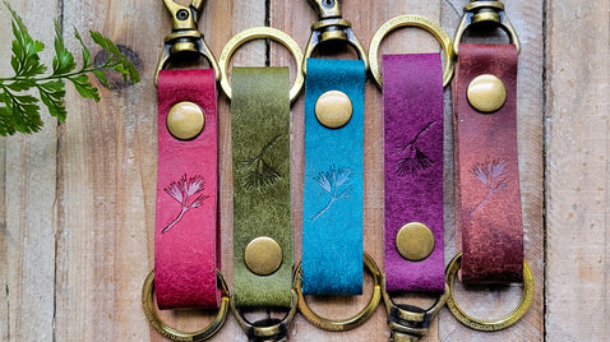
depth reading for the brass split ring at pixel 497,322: 38 cm
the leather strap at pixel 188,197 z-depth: 38 cm
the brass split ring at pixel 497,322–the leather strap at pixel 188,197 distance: 12 cm
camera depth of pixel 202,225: 38 cm
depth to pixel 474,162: 38 cm
